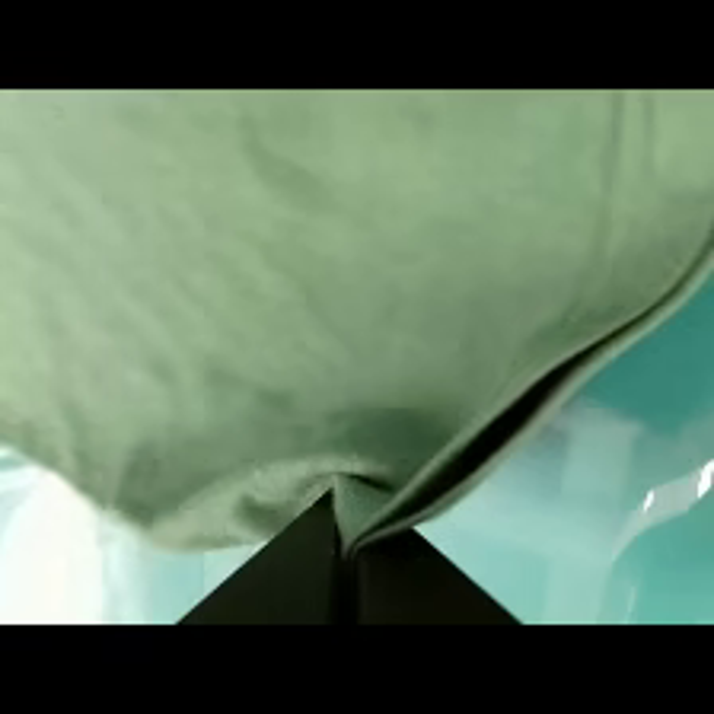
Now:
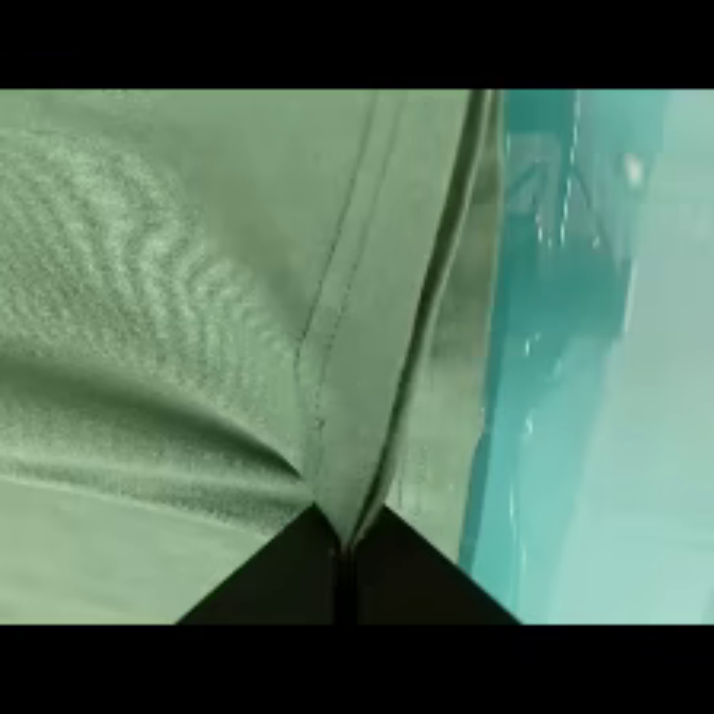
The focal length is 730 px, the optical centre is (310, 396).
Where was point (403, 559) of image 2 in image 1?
on the gripper
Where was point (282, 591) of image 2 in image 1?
on the gripper
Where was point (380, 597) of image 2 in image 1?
on the gripper
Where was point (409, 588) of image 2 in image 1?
on the gripper
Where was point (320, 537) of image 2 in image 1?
on the gripper
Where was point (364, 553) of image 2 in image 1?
on the gripper
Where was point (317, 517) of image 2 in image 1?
on the gripper
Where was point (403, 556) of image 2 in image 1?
on the gripper
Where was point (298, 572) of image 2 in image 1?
on the gripper
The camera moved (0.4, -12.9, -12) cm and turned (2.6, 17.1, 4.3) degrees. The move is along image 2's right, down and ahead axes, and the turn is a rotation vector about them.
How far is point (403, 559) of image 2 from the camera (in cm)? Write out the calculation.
Same point in image 1: it moves with the camera, so can't triangulate
Depth ≈ 12.5 cm
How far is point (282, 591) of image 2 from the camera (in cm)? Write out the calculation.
Same point in image 1: it moves with the camera, so can't triangulate
Depth ≈ 11.3 cm
